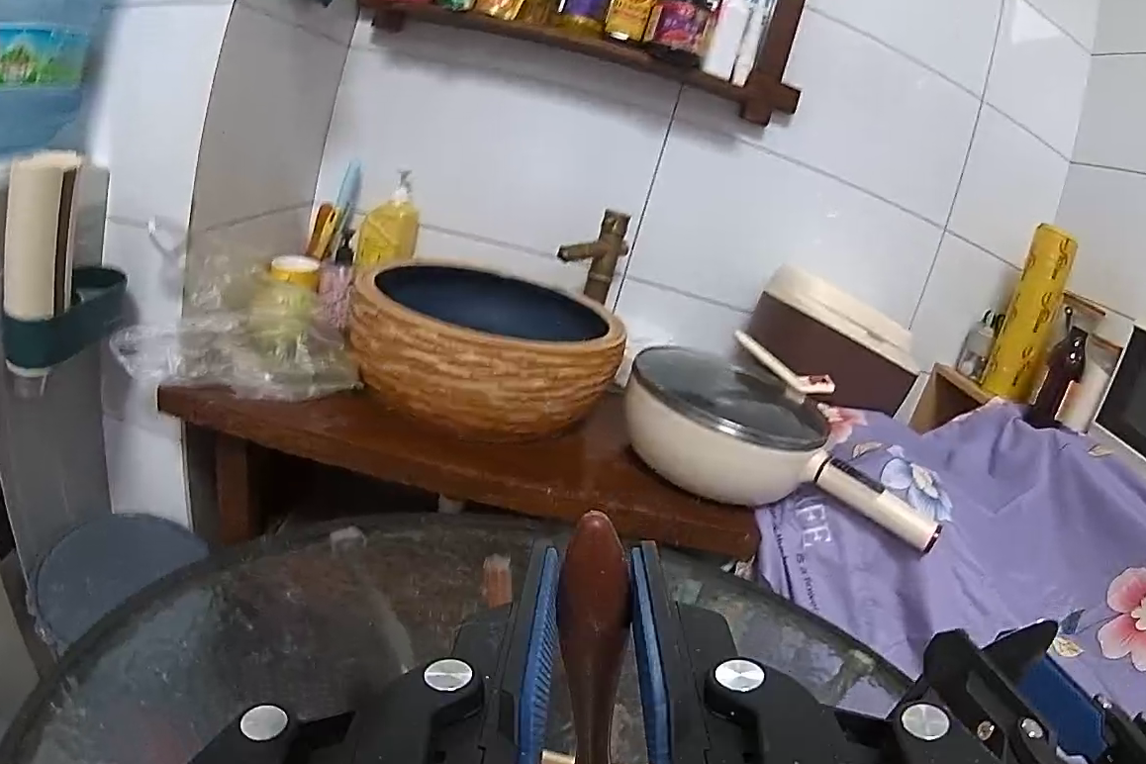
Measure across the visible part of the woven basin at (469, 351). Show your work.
Real span ~ 33.4 cm
Edges: (351, 317), (604, 389)
Span in the image = sqrt((604 - 351)**2 + (389 - 317)**2) = 263 px
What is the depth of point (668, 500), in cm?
75.1
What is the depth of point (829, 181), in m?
1.016
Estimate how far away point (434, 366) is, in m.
0.671
